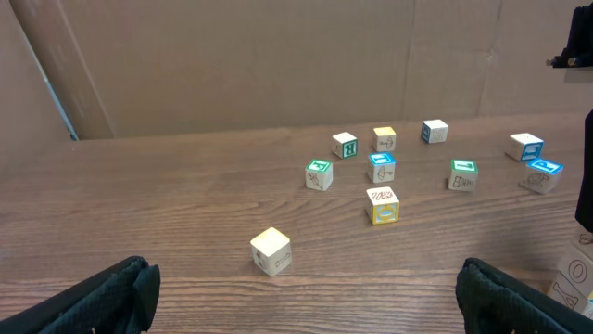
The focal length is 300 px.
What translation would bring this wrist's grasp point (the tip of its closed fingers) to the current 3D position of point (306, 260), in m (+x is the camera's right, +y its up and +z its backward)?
(0.010, -0.063, -0.221)

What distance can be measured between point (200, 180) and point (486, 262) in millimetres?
390

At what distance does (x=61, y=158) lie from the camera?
1.937ft

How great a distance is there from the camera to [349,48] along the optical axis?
555mm

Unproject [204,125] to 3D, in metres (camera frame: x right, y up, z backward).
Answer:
(-0.205, 0.094, -0.663)

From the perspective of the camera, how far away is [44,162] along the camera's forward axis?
57.9 cm

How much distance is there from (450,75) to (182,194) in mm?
518

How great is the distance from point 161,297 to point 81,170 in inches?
14.94

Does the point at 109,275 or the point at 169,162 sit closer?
the point at 109,275

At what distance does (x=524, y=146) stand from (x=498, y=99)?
7.48 inches

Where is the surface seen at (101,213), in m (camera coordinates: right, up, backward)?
(-0.274, -0.063, -0.417)

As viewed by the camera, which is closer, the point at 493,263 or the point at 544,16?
the point at 493,263

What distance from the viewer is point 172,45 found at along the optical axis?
22.90 inches

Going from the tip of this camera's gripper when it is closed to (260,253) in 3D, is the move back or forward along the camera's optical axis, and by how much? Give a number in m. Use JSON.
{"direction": "forward", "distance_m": 0.199}

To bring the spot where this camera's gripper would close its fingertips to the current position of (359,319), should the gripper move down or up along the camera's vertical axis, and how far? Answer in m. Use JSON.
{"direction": "down", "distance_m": 0.095}

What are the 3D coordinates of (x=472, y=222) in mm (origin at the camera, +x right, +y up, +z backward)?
(201, -62, -344)

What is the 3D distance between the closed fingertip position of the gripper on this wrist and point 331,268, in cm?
22.2

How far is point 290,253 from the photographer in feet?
1.01

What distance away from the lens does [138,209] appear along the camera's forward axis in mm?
418

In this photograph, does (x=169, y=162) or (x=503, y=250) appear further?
(x=169, y=162)

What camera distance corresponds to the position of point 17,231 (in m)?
0.40

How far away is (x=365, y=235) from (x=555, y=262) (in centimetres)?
18.1

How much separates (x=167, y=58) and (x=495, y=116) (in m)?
0.66

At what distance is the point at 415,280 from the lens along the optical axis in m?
0.28

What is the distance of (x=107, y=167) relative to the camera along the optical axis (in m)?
0.54

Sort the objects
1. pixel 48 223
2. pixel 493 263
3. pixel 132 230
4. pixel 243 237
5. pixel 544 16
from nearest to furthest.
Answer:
pixel 493 263 < pixel 243 237 < pixel 132 230 < pixel 48 223 < pixel 544 16

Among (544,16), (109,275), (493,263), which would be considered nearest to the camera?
(109,275)
